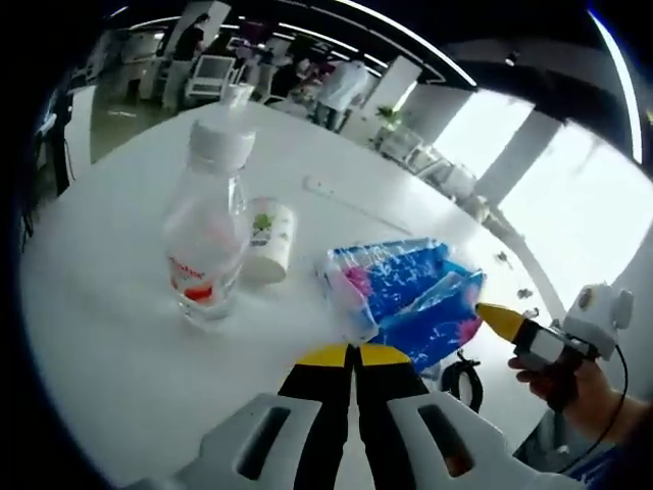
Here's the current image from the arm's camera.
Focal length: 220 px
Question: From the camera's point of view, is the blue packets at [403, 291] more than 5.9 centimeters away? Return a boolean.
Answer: True

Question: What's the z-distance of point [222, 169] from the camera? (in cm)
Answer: 7.9 centimeters or so.

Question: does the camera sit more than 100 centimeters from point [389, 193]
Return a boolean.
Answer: False

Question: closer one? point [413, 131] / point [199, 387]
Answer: Going with point [199, 387].

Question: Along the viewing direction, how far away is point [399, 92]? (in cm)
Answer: I'd estimate 421.3 centimeters.

